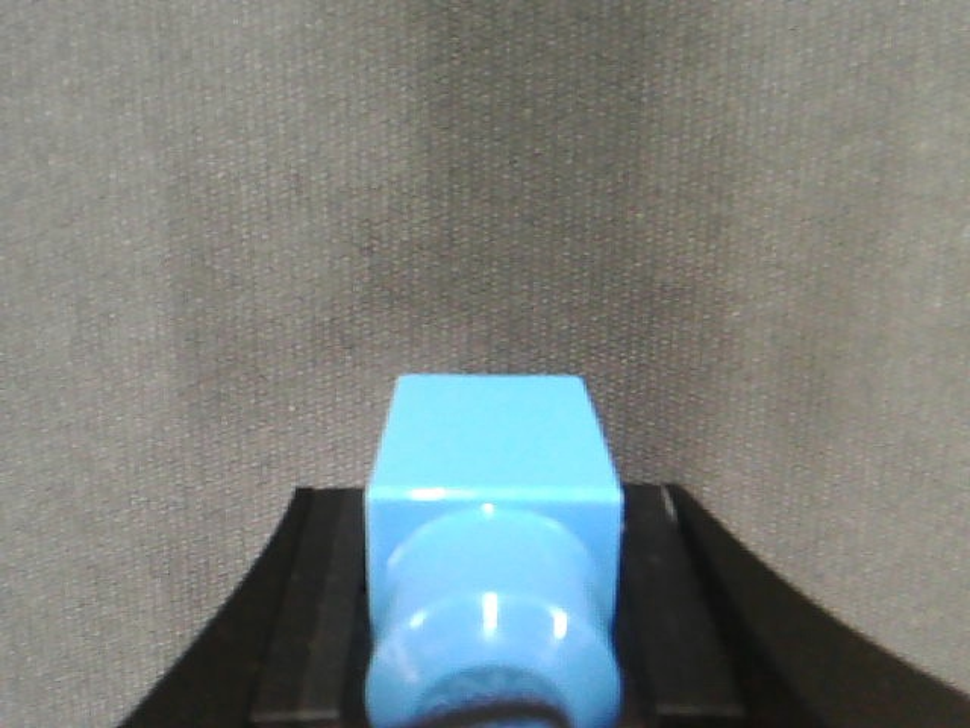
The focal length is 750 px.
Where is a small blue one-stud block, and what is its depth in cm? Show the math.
Location: (496, 496)
Endpoints: (367, 551), (617, 551)
Size in the image = 617 - 367 = 250 px
Real size ~ 2.9 cm
Depth = focal length * real size / size in the image = 750 * 2.9 / 250 = 8.7 cm
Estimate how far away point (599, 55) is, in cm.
17.1
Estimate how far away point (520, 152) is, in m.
0.17
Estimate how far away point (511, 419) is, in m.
0.10
